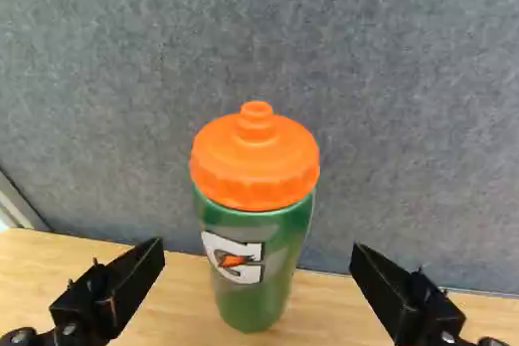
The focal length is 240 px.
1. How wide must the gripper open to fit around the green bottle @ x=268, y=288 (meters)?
0.062 meters
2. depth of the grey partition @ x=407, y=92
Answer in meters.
0.167 meters
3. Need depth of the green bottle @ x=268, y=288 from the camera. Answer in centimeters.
17.1 centimeters
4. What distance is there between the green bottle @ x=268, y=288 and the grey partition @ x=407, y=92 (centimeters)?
17.0 centimeters
